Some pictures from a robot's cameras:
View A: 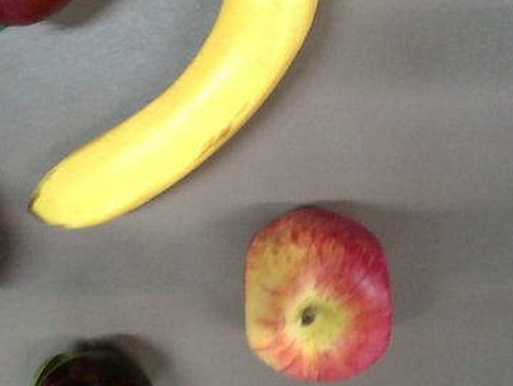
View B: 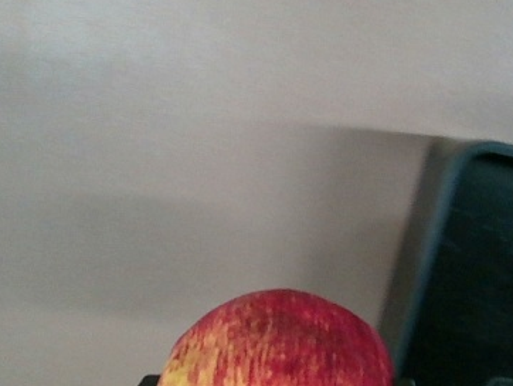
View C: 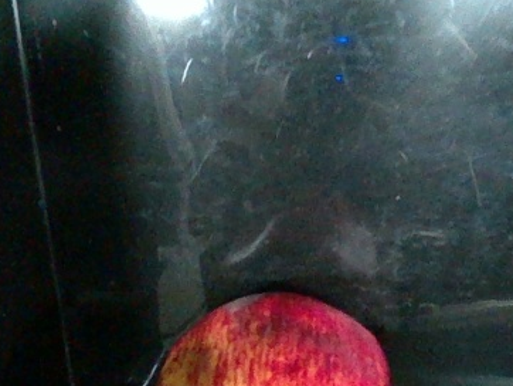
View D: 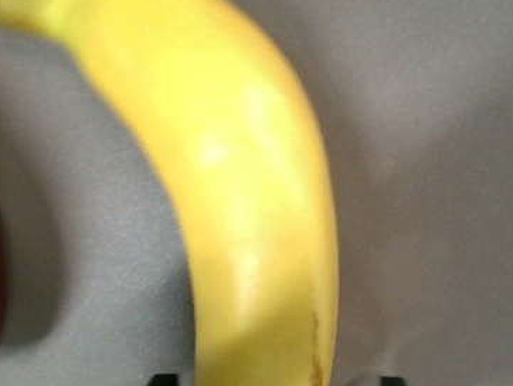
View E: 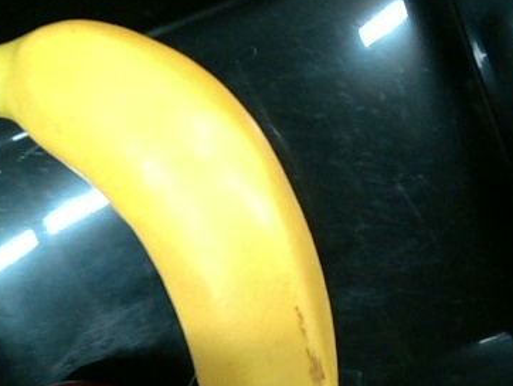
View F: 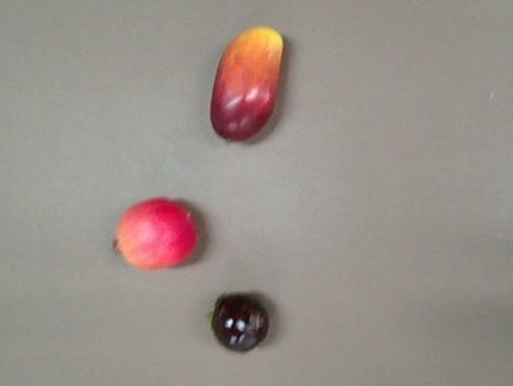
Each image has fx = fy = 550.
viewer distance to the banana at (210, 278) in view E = 11.9 centimeters.
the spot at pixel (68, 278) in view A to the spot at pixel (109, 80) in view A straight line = 10.7 centimeters.
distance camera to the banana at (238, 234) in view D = 11.9 centimeters.
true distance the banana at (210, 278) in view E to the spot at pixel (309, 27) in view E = 14.7 centimeters.
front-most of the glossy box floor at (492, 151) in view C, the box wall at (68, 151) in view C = The glossy box floor.
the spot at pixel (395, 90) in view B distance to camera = 28.8 centimeters.
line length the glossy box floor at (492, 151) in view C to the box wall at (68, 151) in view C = 12.5 centimeters.
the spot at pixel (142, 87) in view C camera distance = 16.2 centimeters.
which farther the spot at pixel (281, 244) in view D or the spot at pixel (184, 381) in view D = The spot at pixel (184, 381) in view D.
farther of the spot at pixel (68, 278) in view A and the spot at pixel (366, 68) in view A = The spot at pixel (68, 278) in view A.
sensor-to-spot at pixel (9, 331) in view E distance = 25.6 centimeters.
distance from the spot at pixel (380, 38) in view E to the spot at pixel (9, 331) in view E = 20.9 centimeters.
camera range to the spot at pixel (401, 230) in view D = 14.8 centimeters.
